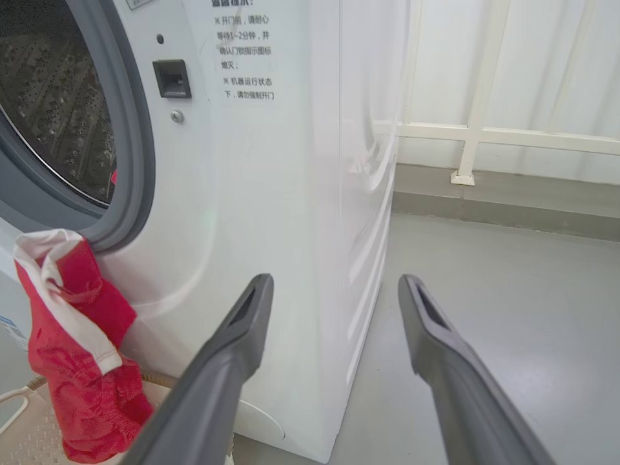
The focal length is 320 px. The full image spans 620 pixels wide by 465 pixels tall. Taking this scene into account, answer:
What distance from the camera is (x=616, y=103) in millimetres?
736

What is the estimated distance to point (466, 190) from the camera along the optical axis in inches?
35.31

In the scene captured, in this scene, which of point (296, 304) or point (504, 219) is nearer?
point (296, 304)

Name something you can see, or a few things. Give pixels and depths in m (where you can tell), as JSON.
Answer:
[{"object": "grey rubber ring", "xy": [135, 148]}, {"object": "clothes", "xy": [80, 349], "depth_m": 0.295}, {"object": "washing machine", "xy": [274, 161], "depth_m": 0.173}, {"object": "white railing", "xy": [558, 139], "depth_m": 0.784}]

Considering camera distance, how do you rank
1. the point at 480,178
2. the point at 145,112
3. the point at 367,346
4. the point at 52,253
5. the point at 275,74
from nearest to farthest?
1. the point at 275,74
2. the point at 145,112
3. the point at 52,253
4. the point at 367,346
5. the point at 480,178

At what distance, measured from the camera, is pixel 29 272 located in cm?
28.8

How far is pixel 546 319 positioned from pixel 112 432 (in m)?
0.720

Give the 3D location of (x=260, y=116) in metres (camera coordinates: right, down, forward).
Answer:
(-0.025, -0.059, 0.162)

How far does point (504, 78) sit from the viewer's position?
0.795m

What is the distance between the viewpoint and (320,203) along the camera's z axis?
184 millimetres

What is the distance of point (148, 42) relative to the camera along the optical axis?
18.3cm

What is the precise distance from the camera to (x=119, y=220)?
0.276 metres

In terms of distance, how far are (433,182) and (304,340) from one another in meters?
0.813

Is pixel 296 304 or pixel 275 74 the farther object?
pixel 296 304

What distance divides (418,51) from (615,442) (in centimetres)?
88.4

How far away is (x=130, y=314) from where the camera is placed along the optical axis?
1.097 ft

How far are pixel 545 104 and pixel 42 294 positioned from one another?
107.7 centimetres

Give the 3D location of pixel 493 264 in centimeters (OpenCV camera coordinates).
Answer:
(43.7, 7.7, 73.0)
